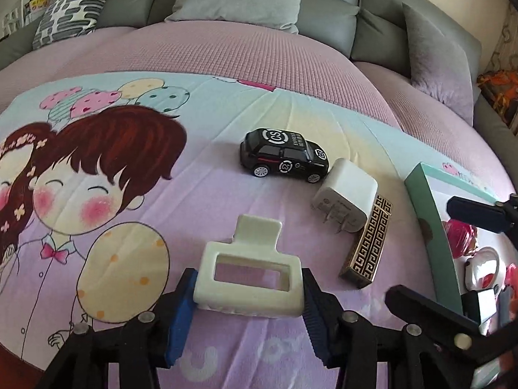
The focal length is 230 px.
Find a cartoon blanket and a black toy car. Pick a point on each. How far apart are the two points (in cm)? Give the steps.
Cartoon blanket: pixel (101, 185), depth: about 14.1 cm
Black toy car: pixel (268, 150), depth: about 15.5 cm
Offset across the image: about 12.3 cm
Depth offset = 15.5 - 14.1 = 1.4 cm
Total distance = sqrt(offset across the image^2 + depth offset^2) = sqrt(12.3^2 + 1.4^2) = 12.4 cm
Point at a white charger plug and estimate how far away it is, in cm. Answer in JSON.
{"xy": [346, 195], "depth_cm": 14.3}
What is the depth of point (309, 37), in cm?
58.1
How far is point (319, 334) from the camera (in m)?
0.076
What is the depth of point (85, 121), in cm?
17.3
